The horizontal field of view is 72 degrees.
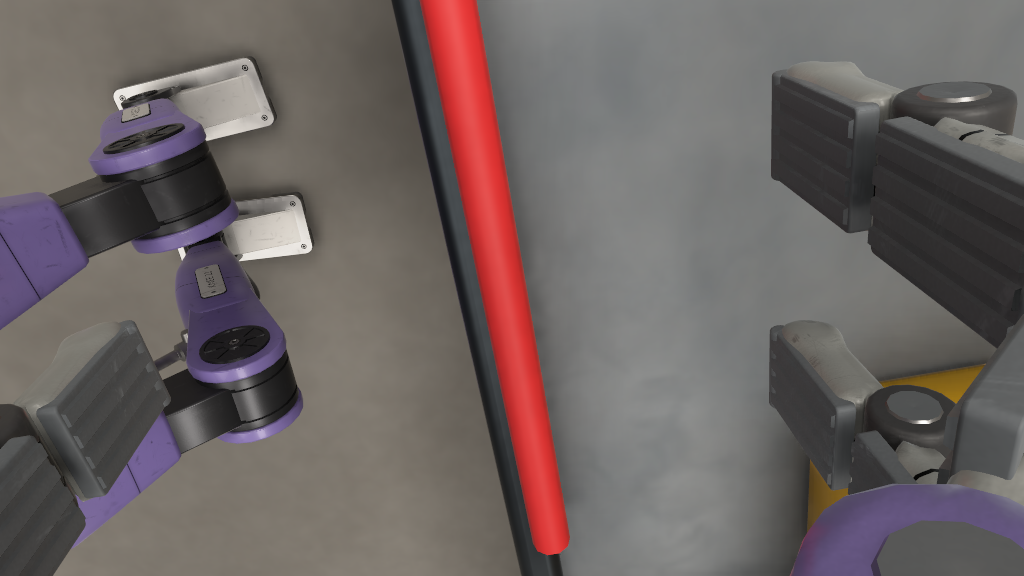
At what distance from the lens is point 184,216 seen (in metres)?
0.60

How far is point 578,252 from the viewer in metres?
0.29

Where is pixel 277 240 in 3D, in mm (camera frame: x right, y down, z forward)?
(-364, -74, 1100)

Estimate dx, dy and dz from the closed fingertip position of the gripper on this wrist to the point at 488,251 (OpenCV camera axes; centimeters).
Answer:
(0.2, -1.7, 11.3)

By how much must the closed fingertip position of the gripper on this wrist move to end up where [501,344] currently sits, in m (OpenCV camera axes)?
(0.007, 0.018, 0.133)

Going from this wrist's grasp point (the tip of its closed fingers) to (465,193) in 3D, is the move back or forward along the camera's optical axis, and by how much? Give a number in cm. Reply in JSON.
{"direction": "forward", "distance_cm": 10.5}

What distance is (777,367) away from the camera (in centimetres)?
15.0

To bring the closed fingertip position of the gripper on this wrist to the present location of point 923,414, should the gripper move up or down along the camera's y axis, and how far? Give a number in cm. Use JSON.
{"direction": "down", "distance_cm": 1.7}

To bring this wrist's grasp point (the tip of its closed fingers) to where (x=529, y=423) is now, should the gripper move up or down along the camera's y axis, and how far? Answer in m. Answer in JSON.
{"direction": "down", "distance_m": 0.053}

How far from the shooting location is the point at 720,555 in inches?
14.92

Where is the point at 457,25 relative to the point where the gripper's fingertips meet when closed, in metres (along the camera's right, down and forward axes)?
(-0.006, -0.087, 0.077)

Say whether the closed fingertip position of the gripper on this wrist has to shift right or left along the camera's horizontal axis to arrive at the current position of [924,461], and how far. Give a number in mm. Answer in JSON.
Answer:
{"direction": "right", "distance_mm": 76}

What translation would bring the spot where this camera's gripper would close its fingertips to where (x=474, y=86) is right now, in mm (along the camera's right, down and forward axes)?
(-1, -70, 86)

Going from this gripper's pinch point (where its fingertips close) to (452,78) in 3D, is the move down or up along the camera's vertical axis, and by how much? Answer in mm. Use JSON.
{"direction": "up", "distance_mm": 72}

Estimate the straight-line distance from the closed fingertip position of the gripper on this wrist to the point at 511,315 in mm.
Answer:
127

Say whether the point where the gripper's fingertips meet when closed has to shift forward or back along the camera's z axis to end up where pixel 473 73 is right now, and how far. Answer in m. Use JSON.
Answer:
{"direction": "forward", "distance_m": 0.085}

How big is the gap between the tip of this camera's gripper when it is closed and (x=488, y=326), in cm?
13.7

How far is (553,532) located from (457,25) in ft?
0.73
